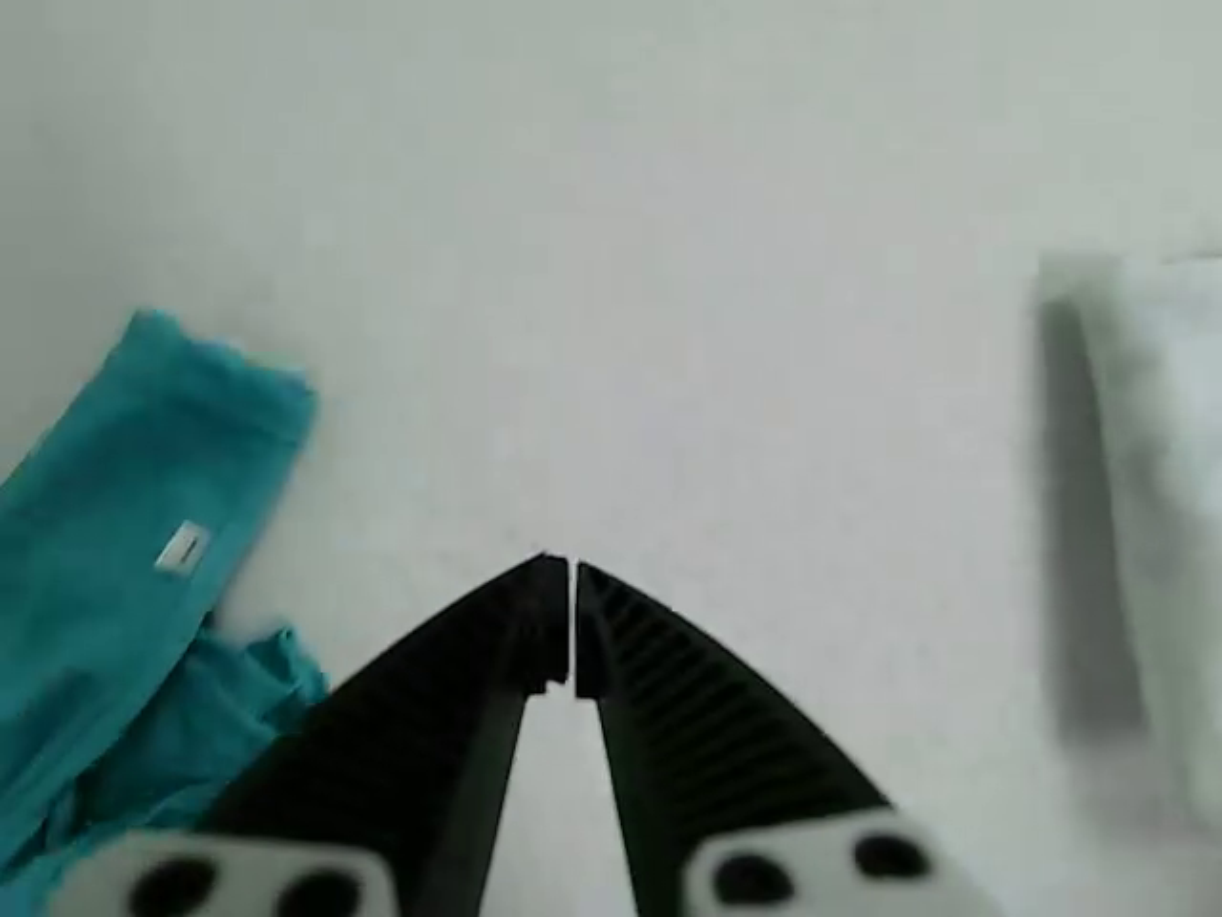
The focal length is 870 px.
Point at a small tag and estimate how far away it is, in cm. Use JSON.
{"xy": [184, 549], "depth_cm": 24.8}
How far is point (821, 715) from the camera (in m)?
0.256
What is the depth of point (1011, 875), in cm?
25.4
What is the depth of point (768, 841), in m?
0.077
